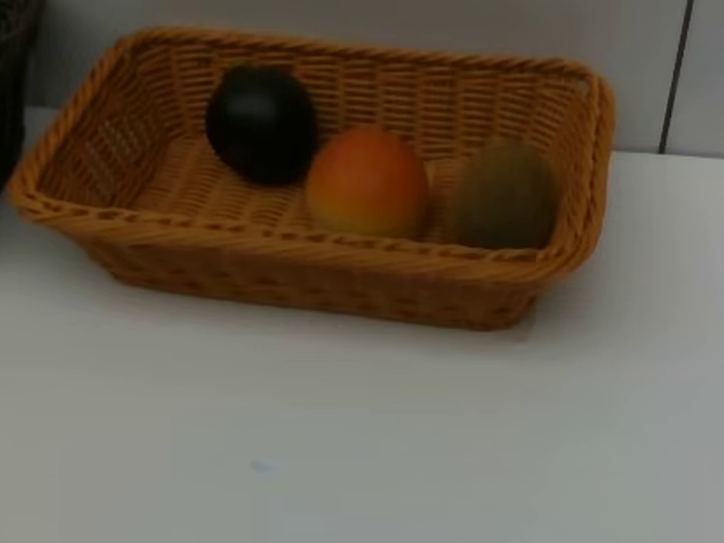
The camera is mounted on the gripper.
The real-world length of the orange basket at (123,174) comes to approximately 29.5 centimeters.
